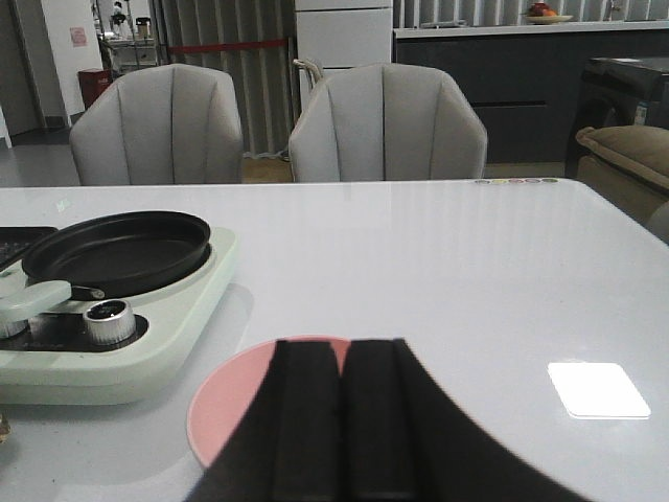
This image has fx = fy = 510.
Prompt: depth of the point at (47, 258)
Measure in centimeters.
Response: About 49.9 centimeters from the camera.

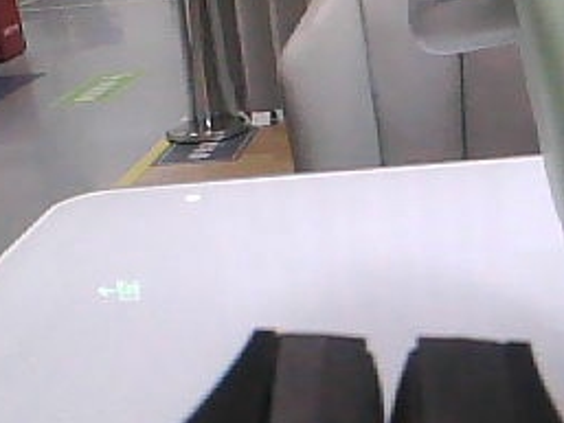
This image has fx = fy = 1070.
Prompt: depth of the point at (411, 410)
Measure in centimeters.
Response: About 10.0 centimeters from the camera.

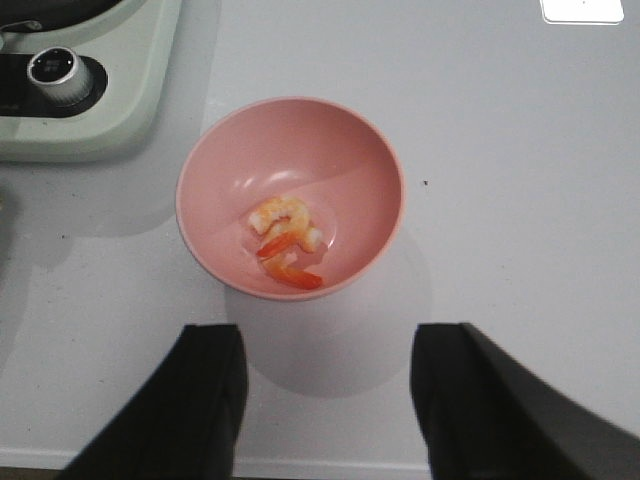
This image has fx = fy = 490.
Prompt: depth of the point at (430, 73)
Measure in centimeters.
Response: About 39.6 centimeters from the camera.

